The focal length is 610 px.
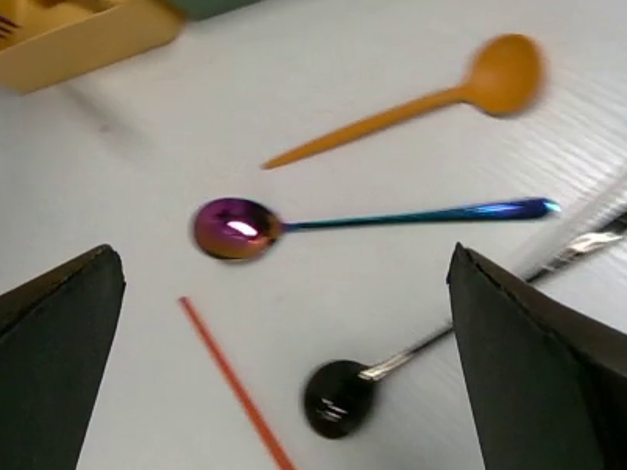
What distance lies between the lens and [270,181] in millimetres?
386

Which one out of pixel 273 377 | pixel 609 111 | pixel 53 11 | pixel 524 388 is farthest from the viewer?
pixel 53 11

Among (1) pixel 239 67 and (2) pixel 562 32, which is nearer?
(2) pixel 562 32

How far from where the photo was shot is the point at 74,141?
470 millimetres

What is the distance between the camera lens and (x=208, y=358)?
38.9 centimetres

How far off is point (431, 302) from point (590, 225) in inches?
3.51

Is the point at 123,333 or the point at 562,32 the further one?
the point at 123,333

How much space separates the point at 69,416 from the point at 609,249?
26.1cm

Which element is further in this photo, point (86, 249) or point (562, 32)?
point (86, 249)

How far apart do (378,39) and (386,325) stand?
6.69 inches

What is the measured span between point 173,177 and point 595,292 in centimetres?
27.2

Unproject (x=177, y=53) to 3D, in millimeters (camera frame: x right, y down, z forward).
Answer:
(-99, -131, 435)

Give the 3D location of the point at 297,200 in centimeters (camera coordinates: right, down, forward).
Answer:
(-1.0, -2.1, 37.6)

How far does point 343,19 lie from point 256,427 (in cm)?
25.4

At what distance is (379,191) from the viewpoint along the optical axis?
1.156 feet

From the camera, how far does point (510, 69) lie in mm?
317

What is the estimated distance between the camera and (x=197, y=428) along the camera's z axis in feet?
1.27

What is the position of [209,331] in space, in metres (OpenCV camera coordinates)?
(-0.066, 0.061, 0.391)

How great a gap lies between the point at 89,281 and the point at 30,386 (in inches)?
1.19

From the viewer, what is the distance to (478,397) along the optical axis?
5.02 inches

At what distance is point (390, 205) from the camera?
0.35 m

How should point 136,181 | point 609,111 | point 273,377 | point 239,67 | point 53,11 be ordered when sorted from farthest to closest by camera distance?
point 53,11, point 136,181, point 239,67, point 273,377, point 609,111

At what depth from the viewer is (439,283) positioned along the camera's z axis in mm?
331
